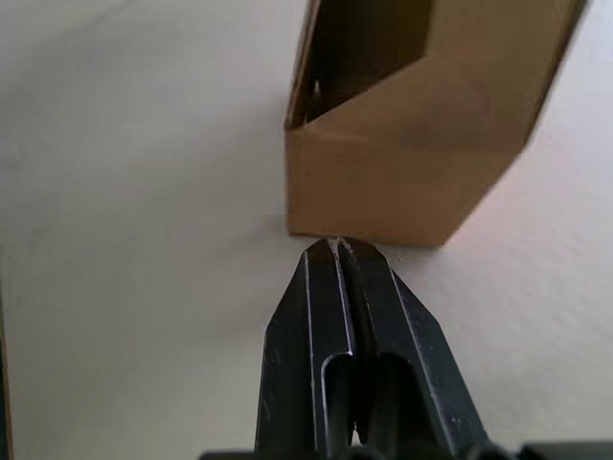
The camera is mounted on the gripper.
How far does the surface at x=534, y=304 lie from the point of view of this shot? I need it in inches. 5.4 in or so.
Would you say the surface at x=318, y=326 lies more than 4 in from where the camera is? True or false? false
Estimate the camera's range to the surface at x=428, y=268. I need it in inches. About 5.7 in from the camera.
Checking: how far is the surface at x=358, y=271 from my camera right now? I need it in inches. Close to 2.9 in.
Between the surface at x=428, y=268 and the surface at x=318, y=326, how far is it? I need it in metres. 0.092 m
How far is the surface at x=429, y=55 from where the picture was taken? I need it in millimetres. About 90 mm.
